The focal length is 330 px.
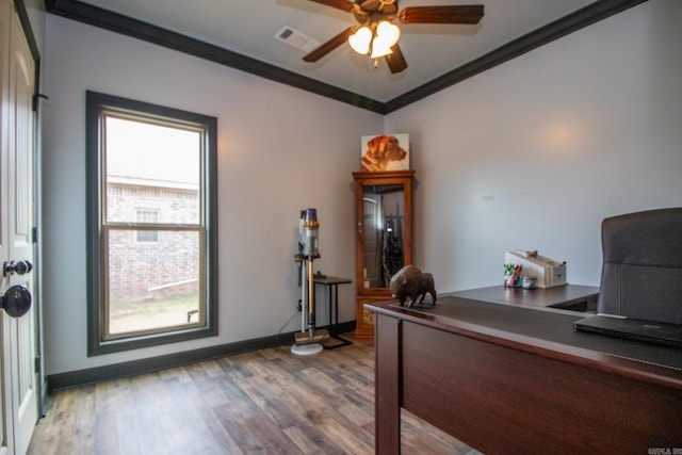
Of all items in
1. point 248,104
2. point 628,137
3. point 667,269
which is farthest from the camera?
point 248,104

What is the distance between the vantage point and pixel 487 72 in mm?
3273

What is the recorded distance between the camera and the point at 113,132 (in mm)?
2732

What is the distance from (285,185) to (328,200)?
59 cm

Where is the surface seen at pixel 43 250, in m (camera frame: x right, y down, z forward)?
(-2.15, 0.17, 2.36)

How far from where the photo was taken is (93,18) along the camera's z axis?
2.55 metres

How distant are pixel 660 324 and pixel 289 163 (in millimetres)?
3190

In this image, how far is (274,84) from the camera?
3.53 meters

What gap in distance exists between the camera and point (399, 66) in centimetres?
248

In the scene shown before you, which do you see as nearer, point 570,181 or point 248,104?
point 570,181

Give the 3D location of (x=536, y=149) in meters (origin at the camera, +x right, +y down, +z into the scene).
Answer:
(1.74, -0.69, 2.91)

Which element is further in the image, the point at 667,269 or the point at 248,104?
the point at 248,104

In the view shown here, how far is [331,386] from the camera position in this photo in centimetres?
249

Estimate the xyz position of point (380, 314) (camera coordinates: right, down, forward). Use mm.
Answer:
(180, 393, 1472)

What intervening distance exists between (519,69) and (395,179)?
1.56 metres

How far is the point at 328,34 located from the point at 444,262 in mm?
2575

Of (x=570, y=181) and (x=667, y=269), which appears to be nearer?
(x=667, y=269)

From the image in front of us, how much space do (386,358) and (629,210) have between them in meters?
2.22

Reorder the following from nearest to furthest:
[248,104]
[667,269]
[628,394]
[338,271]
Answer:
[628,394]
[667,269]
[248,104]
[338,271]

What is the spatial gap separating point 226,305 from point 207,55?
2370 millimetres

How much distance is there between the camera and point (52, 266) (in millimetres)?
2408

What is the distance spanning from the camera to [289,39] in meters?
3.00

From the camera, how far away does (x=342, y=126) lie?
13.4 ft
